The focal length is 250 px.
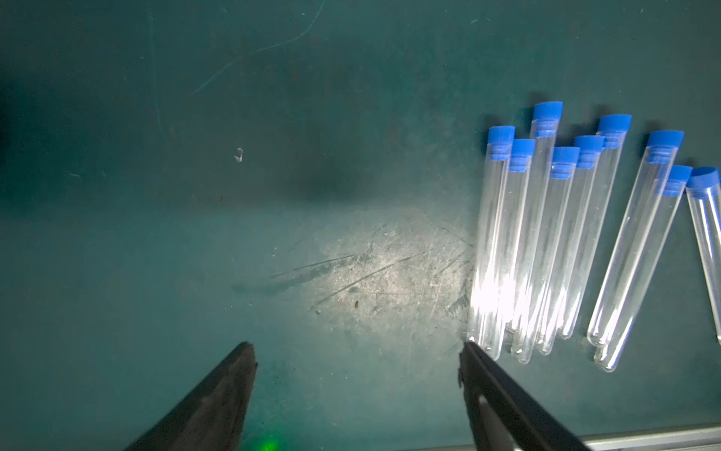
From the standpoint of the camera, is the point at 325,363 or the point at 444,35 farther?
the point at 325,363

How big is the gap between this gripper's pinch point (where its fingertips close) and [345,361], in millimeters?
115

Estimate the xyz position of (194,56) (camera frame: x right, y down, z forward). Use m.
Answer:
(-0.098, -0.092, 0.151)

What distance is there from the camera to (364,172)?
17.0cm

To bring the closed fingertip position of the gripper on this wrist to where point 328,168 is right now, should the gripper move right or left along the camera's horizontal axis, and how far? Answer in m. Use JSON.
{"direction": "left", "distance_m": 0.019}

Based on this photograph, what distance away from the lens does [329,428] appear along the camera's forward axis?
0.207m

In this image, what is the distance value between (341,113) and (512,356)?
220 millimetres

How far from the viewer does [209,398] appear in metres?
0.069

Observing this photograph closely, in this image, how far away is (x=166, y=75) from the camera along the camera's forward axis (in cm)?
15.2

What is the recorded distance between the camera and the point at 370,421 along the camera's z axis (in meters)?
0.208

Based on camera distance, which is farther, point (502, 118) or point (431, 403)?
point (431, 403)

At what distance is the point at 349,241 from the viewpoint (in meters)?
0.178

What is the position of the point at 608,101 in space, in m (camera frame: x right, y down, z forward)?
(0.171, -0.075, 0.171)

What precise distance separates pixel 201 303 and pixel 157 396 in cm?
8.3

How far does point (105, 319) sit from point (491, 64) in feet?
1.019

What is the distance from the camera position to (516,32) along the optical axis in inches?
6.27

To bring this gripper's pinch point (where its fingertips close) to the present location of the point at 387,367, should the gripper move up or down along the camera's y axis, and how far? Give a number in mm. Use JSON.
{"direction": "down", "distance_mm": 59}

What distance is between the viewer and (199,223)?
170mm

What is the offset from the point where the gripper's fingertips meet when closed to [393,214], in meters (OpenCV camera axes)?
(0.025, -0.054, 0.081)

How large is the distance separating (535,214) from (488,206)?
36 mm

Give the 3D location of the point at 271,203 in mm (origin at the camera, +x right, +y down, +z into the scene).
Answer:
(-58, -10, 170)

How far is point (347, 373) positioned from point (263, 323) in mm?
75

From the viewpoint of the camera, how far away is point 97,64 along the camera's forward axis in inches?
5.87

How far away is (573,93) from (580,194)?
6.5cm
